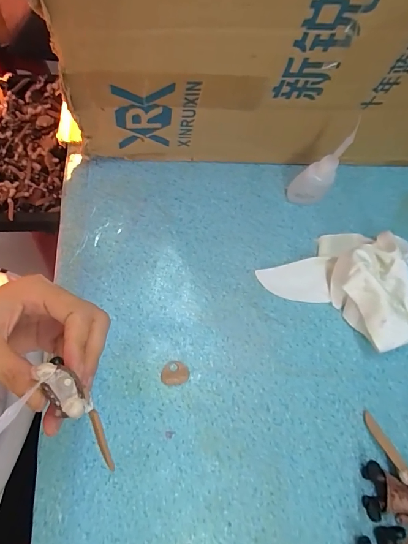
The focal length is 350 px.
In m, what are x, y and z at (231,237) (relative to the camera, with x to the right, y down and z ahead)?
(0.025, -0.036, 0.361)

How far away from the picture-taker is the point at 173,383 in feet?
0.997

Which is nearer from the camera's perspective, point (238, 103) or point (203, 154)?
point (238, 103)

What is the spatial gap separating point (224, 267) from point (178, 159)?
125 mm

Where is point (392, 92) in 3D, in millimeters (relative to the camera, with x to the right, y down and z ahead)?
(147, -144, 298)

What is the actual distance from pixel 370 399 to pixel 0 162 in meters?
0.671

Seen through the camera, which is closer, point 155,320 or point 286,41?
point 286,41

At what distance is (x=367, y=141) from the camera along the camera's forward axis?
0.363m

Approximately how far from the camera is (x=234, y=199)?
0.371 metres

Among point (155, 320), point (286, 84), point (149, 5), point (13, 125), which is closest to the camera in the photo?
point (149, 5)

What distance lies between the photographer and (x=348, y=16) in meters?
0.225

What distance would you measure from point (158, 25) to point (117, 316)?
22.8 cm

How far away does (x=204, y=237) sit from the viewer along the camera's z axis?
0.355 metres

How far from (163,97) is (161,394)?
9.78 inches

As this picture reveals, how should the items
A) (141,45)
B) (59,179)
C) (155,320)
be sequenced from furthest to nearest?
(59,179)
(155,320)
(141,45)

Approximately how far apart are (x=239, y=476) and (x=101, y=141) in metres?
0.318

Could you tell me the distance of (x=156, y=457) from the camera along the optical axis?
293mm

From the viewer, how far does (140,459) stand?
29.1cm

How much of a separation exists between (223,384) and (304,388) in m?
0.070

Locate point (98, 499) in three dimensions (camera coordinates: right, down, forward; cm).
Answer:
(-8.6, 18.2, 27.9)

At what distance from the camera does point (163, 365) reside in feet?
1.027

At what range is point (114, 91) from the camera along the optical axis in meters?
0.261

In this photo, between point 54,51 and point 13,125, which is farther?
point 13,125
